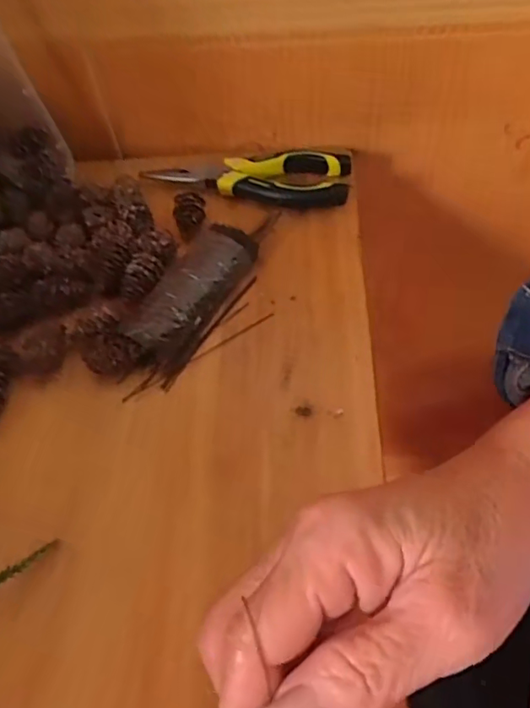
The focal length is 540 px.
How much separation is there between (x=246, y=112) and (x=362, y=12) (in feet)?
0.37

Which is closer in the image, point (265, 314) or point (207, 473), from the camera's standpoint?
point (207, 473)

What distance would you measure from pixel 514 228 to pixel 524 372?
0.960 ft

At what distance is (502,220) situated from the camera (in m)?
0.49

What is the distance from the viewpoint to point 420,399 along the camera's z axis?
77.0 centimetres

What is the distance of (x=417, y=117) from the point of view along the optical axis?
1.373ft

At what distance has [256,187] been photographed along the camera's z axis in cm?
39.9

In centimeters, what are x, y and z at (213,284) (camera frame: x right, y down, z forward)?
(-3.3, -4.4, 33.8)

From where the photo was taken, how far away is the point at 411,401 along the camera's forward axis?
2.553 feet

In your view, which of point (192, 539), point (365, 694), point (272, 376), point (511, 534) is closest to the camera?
point (365, 694)

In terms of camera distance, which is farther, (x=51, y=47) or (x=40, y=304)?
(x=51, y=47)

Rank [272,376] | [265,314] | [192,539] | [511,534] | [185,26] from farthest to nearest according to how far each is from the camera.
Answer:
1. [185,26]
2. [265,314]
3. [272,376]
4. [192,539]
5. [511,534]

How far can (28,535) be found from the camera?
26.9 centimetres

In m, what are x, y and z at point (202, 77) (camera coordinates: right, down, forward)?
(-0.048, -0.210, 0.410)

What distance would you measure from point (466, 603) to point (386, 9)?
0.36 meters

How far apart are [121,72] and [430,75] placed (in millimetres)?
230

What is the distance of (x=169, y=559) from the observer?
10.34 inches

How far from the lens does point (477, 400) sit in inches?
30.37

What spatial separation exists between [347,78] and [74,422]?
312 mm

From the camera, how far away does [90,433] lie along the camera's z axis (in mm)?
301

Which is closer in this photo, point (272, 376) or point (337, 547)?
point (337, 547)

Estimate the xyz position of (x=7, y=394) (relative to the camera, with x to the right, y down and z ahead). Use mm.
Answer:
(-153, 24, 320)

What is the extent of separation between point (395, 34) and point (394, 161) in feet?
0.33
